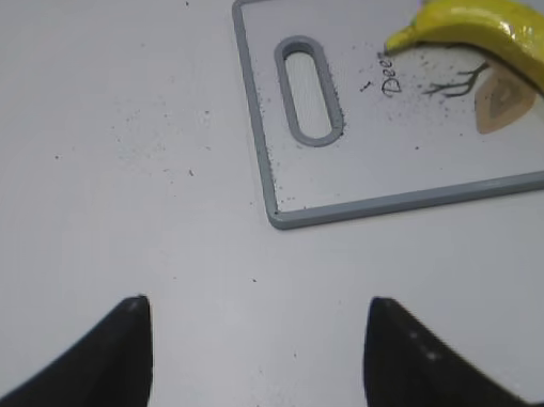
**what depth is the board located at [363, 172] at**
36.9 cm.

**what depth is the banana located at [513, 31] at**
38.7 cm.

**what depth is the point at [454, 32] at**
40.7 cm.

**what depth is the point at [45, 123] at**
41.1 cm.

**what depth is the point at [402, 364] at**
10.9 cm.

